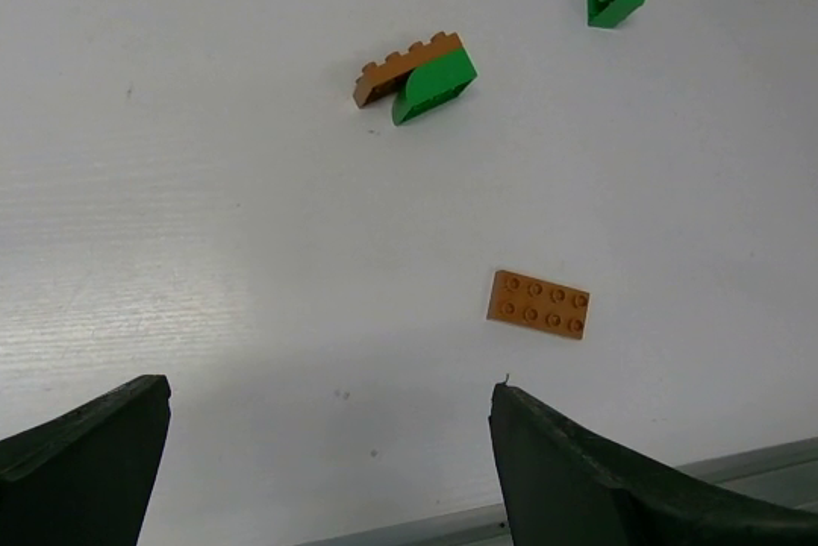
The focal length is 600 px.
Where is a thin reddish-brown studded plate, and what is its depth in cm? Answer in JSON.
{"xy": [529, 302], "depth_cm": 37.4}
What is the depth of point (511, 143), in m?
0.384
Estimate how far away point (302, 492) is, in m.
0.348
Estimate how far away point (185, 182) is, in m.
0.340
